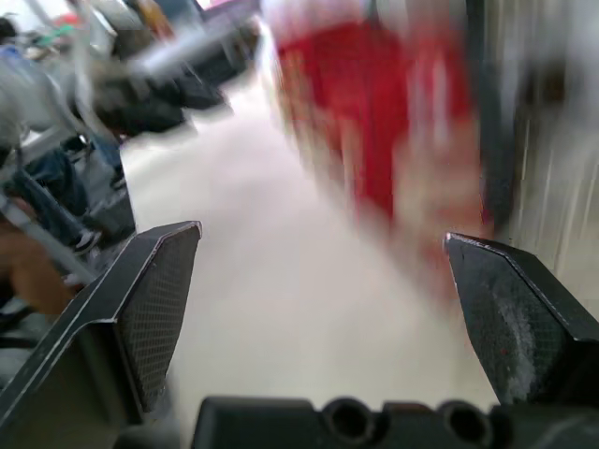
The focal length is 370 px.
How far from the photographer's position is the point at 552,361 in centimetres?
6.1

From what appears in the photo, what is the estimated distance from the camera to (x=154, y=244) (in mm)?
75

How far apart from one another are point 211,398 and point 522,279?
6.0 cm

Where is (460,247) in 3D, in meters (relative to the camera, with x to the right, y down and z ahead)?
(0.043, 0.006, 0.096)

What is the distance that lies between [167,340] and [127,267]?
0.019 m

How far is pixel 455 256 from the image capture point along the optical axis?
9.9 cm

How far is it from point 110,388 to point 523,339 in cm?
7.5

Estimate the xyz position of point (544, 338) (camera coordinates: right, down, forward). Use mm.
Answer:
(43, 20, 63)

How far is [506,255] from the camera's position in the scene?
0.248 feet

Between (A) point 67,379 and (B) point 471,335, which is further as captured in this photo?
(B) point 471,335

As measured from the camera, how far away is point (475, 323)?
0.282ft

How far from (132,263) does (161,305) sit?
11mm

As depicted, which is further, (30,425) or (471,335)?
(471,335)

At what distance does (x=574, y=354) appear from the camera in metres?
0.058

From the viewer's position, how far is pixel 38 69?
1.029 ft

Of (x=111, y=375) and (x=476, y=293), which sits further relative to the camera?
(x=476, y=293)

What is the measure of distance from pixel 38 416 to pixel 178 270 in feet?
0.125

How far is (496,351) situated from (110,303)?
0.076m

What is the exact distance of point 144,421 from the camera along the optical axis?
68mm

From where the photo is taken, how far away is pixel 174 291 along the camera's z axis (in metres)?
0.081

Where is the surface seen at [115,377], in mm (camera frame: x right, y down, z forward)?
(-31, 26, 62)
